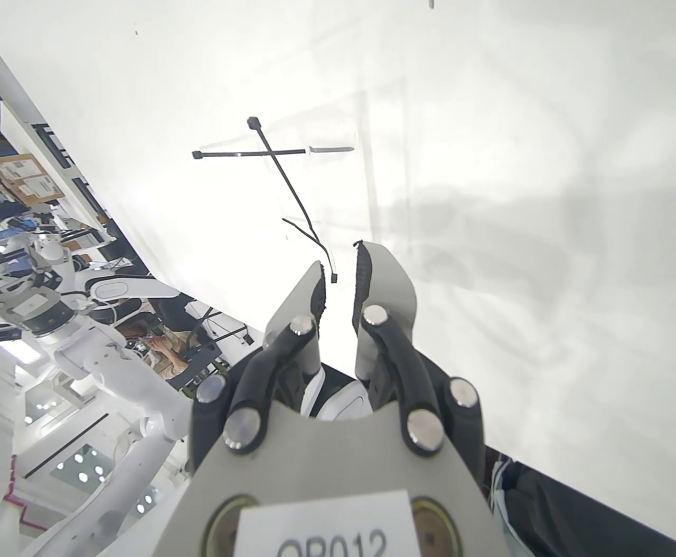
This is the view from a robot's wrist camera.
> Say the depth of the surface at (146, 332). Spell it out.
Two thousand five hundred thirty-three millimetres.
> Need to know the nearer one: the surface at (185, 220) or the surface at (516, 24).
The surface at (516, 24).
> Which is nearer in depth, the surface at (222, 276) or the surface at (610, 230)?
The surface at (610, 230).
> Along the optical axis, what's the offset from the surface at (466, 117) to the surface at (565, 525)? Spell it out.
Two hundred eighty-six millimetres.
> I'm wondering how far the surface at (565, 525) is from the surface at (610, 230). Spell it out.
Five hundred ninety-five millimetres.
